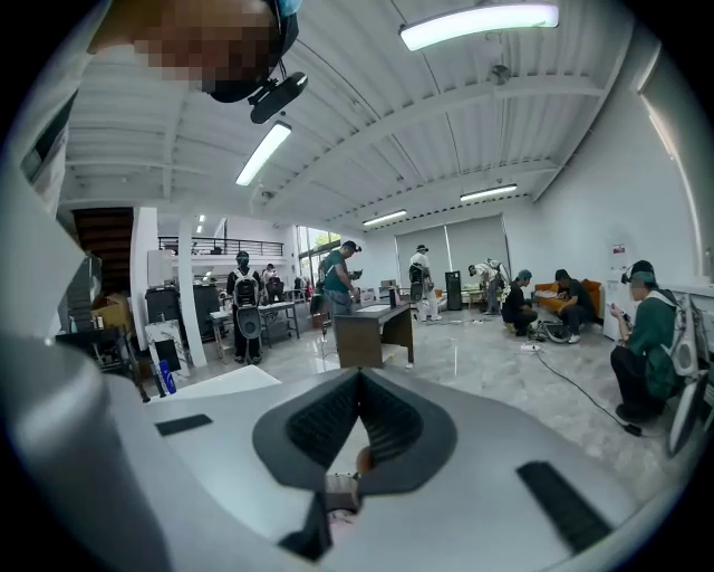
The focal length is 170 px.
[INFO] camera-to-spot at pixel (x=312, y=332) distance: 3.88 metres.
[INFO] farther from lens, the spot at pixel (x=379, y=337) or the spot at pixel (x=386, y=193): The spot at pixel (x=386, y=193).
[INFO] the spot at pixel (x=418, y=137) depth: 1.83 metres.
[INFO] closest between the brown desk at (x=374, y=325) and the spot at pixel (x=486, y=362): The brown desk at (x=374, y=325).
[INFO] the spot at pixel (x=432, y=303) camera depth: 3.69 metres.
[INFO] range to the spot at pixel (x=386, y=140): 1.88 metres.
